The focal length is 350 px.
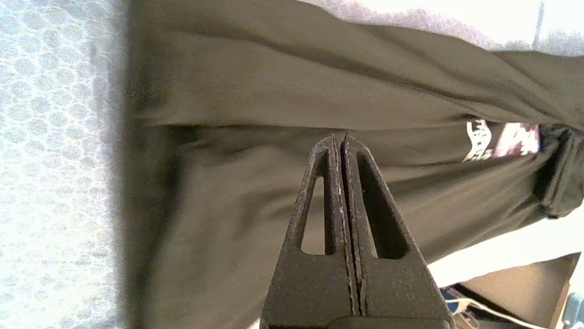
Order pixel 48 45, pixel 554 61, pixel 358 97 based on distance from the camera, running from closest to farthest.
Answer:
pixel 48 45 < pixel 358 97 < pixel 554 61

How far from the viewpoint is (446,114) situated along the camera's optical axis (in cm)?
27.0

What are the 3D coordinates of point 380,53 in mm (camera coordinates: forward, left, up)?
(220, -56, 71)

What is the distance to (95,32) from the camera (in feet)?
0.51

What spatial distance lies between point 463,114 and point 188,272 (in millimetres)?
240

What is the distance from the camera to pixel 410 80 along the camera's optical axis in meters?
0.24

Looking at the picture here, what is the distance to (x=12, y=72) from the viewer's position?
0.14 metres

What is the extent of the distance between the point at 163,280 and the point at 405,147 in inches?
7.34

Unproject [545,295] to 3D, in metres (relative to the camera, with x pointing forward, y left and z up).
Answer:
(1.028, -0.769, -0.396)

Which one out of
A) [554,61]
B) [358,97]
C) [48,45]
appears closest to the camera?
[48,45]

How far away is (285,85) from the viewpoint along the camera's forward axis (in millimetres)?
189

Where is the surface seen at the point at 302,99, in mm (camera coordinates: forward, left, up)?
(199, -6, 37)

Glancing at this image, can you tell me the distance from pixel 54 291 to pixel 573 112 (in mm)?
515

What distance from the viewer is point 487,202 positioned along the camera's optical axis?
35.8cm

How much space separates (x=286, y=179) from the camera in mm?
207

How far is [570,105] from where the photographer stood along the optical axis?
0.39 meters

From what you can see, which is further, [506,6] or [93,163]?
[506,6]

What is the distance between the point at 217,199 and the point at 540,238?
59.6cm

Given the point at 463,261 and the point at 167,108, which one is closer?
the point at 167,108

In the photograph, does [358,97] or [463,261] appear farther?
[463,261]

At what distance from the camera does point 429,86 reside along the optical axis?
9.97 inches

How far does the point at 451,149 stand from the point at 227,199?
0.20 metres

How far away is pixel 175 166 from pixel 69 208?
0.167 ft
